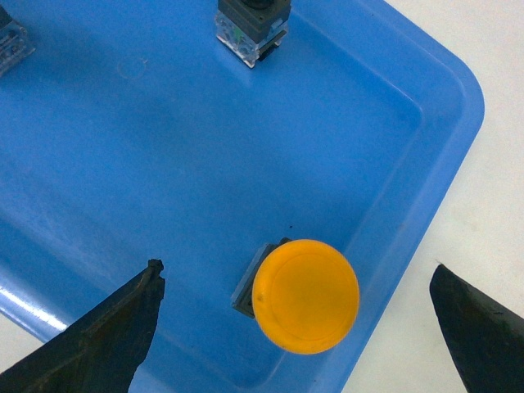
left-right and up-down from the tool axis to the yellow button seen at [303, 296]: 3 mm right, 9 mm down.
